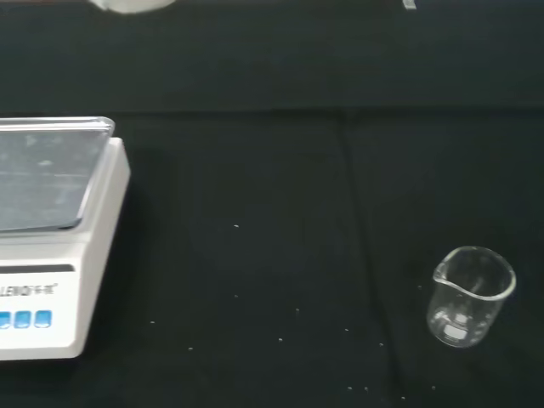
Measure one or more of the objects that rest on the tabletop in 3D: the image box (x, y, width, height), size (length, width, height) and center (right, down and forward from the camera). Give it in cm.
clear glass beaker: [428, 246, 88, 102], [5.3, 5.1, 7.4], [16.0, 8.0, 43.5] cm

